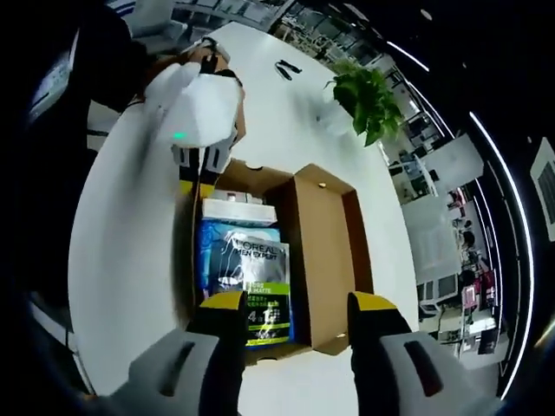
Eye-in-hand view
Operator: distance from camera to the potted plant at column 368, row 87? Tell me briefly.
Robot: 45.6 cm from the camera.
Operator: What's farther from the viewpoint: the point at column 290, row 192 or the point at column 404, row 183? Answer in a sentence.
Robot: The point at column 404, row 183 is further away.
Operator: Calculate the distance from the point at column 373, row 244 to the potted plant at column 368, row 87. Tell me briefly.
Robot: Around 53.4 cm.
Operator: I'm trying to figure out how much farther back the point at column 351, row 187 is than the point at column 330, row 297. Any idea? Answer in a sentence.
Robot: The point at column 351, row 187 is 11.7 cm farther back.
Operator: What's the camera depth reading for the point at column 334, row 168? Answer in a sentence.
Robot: I'd say 58.5 cm.
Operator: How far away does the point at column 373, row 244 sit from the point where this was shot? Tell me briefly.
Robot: Depth: 56.7 cm.
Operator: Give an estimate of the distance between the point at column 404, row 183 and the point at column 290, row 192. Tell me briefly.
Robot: Around 393.0 cm, point to point.
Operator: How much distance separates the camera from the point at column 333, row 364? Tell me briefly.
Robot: Somewhere near 31.5 cm.
